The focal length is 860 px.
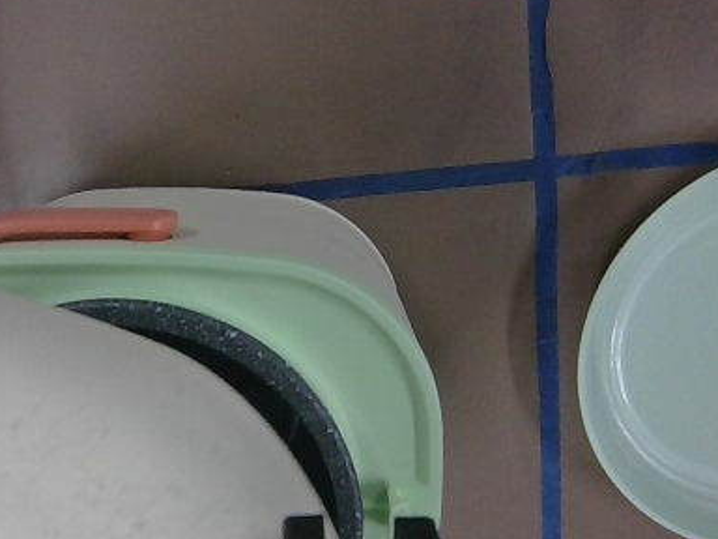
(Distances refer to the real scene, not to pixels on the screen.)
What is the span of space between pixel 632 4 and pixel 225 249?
23.5cm

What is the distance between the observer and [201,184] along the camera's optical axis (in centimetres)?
40.1

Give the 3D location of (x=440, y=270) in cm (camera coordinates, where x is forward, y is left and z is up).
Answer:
(41.5, -3.9, 0.0)

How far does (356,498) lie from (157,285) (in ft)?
0.271

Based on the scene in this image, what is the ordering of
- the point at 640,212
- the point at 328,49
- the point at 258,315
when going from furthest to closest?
the point at 640,212 > the point at 328,49 > the point at 258,315

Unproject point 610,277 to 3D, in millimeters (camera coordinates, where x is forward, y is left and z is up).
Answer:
(401, -114, -4)

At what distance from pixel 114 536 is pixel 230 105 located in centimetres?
24.7

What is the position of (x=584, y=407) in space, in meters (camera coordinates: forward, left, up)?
(0.408, -0.103, -0.063)

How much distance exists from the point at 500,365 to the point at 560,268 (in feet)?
0.182

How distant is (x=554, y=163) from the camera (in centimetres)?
40.4

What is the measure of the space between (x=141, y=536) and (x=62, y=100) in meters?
0.263

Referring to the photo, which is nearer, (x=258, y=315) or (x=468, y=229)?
(x=258, y=315)

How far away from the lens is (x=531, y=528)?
45.3cm

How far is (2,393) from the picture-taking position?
19.9 centimetres

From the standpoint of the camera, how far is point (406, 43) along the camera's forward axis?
15.26 inches

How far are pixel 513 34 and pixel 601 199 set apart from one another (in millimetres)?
87

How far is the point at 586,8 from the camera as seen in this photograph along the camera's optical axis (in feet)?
1.267

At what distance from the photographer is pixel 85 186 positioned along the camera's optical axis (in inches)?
15.73

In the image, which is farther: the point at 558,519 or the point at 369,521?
the point at 558,519

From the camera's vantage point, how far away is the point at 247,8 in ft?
1.251

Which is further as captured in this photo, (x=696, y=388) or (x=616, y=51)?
(x=696, y=388)

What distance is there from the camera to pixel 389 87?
39.3 centimetres

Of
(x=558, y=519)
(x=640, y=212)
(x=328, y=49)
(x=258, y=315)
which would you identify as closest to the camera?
(x=258, y=315)
